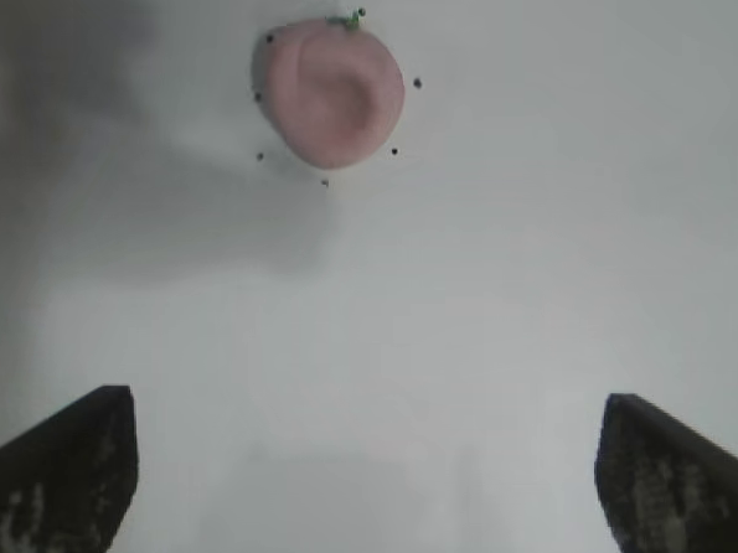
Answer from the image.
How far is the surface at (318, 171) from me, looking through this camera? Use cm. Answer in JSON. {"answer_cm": 28.2}
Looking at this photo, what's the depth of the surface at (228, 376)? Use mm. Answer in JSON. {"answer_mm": 288}
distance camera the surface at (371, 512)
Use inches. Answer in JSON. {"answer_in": 11.5}
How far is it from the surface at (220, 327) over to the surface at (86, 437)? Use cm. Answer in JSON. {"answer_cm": 18.7}
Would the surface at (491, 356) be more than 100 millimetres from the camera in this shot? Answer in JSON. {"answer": true}
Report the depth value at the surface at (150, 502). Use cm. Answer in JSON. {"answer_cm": 29.2}
